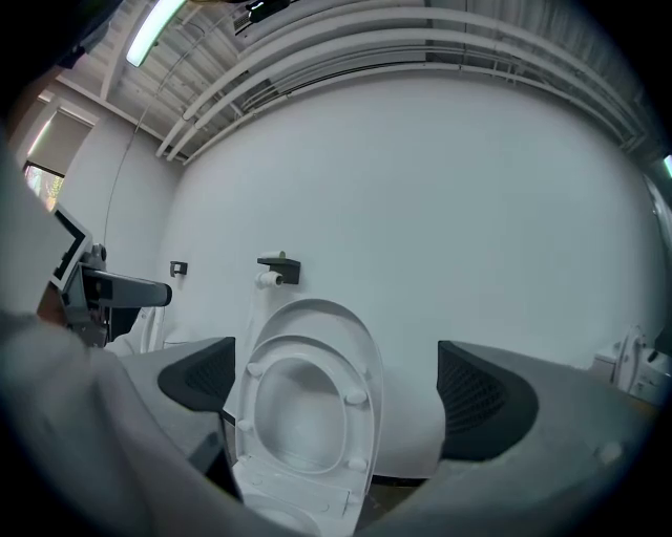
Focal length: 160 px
closer to viewer pixel (290,185) vs pixel (452,334) ... Pixel (452,334).
deeper of pixel (309,396) and pixel (355,143) ... Pixel (355,143).
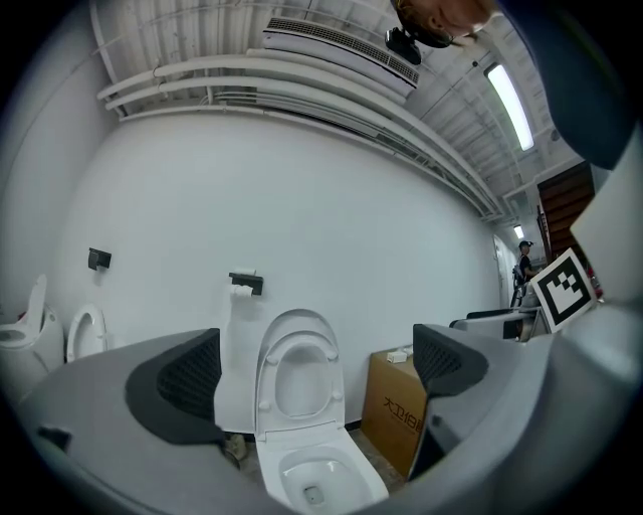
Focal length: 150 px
closer to viewer pixel (298,127) vs pixel (294,359) ... Pixel (294,359).
deeper of pixel (283,196) and pixel (230,348) ... Pixel (283,196).
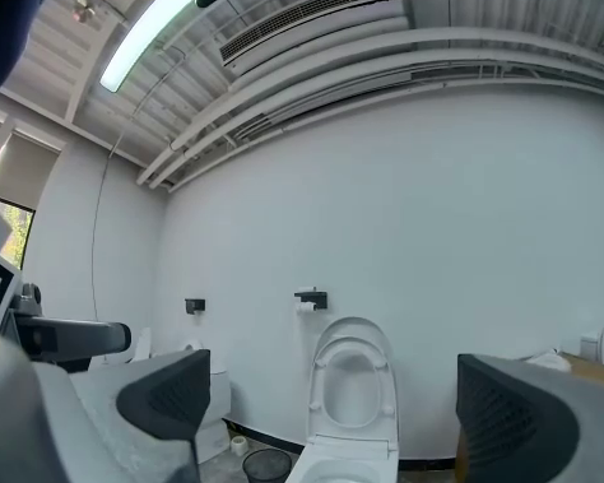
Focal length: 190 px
closer to viewer pixel (237,254) vs pixel (368,405) ... Pixel (368,405).
deeper of pixel (228,165) and pixel (395,213) ... Pixel (228,165).
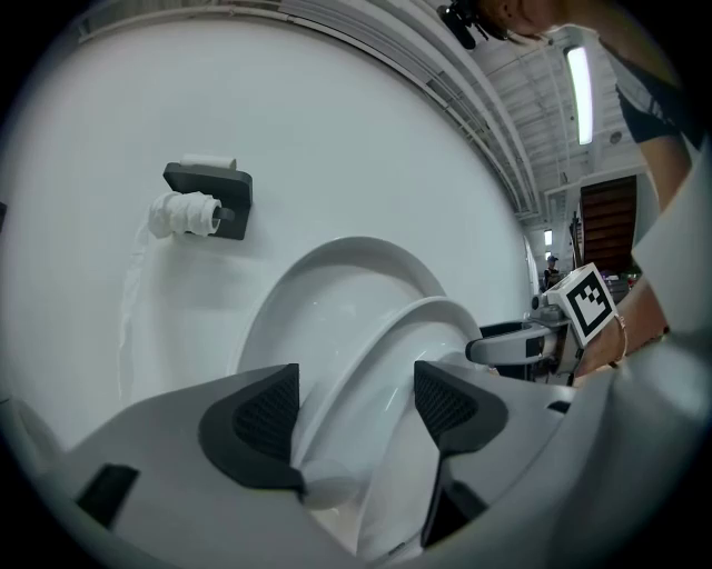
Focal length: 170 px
closer to viewer pixel (329,341) vs pixel (414,228) ... Pixel (329,341).
deeper of pixel (392,146) and pixel (498,215) ... Pixel (498,215).
